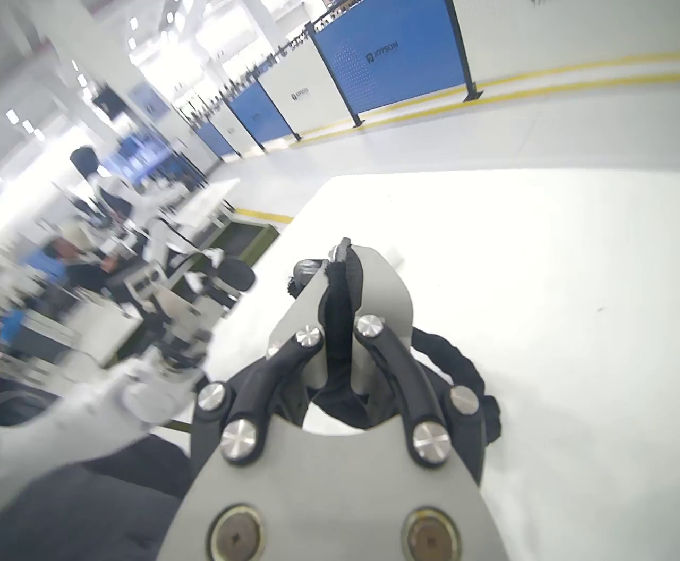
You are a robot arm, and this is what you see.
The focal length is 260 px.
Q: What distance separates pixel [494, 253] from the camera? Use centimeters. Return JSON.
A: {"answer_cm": 35.1}
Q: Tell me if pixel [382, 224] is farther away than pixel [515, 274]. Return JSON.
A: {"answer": true}
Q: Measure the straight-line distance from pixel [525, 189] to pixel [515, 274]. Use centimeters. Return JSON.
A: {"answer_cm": 16.0}
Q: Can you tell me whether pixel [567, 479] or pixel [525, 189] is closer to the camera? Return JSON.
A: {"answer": "pixel [567, 479]"}
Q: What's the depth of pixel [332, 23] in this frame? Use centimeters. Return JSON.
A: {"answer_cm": 232.1}
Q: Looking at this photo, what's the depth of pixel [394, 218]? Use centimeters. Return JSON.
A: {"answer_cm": 50.2}
